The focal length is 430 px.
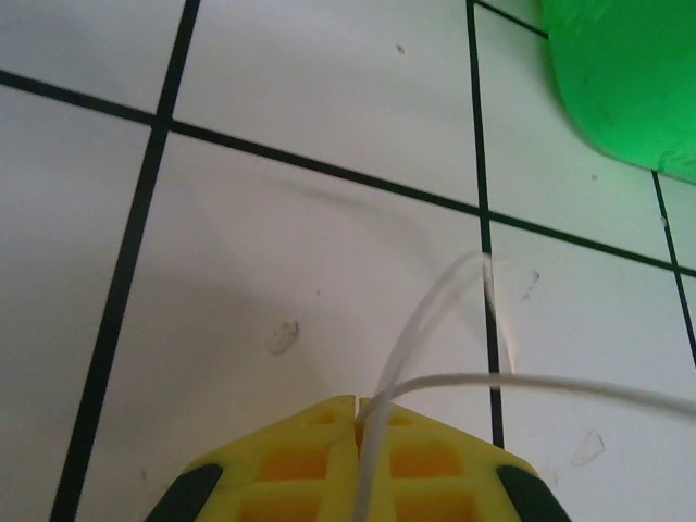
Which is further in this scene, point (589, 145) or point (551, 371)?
point (589, 145)

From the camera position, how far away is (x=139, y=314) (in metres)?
0.091

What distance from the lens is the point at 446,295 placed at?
125mm

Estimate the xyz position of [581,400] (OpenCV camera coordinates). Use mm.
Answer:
(74, 43, 134)

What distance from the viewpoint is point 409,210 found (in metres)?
0.129

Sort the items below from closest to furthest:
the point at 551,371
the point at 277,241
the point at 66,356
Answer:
the point at 66,356 → the point at 277,241 → the point at 551,371

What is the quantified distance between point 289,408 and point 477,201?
0.089 metres

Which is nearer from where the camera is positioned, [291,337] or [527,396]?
[291,337]

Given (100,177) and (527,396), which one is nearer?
(100,177)

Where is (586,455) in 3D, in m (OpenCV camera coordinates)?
(0.072, 0.057, 0.128)

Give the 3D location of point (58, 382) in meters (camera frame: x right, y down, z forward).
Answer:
(-0.055, 0.023, 0.082)

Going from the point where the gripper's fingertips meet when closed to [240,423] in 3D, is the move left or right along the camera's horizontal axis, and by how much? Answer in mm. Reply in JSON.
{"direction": "left", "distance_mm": 24}

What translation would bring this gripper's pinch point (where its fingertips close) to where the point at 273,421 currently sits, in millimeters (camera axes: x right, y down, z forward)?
(-18, 1, 2)

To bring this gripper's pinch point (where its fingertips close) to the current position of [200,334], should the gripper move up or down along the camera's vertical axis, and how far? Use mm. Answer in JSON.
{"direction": "up", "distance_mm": 18}

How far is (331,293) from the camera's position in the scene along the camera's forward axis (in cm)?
11.1

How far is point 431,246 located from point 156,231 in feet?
0.247

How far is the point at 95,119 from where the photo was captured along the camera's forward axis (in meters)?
0.100

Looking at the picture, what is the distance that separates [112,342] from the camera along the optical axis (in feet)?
0.288

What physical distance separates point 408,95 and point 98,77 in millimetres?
91

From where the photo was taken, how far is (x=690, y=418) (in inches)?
5.96

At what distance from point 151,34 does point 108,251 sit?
0.061 metres

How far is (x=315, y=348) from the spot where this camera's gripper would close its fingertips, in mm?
19

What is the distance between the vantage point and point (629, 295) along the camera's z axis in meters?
0.159

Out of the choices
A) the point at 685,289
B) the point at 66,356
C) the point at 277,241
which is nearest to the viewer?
the point at 66,356

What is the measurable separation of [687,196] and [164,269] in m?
0.225

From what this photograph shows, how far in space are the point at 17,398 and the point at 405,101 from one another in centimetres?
12.9

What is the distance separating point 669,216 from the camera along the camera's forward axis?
0.186 meters
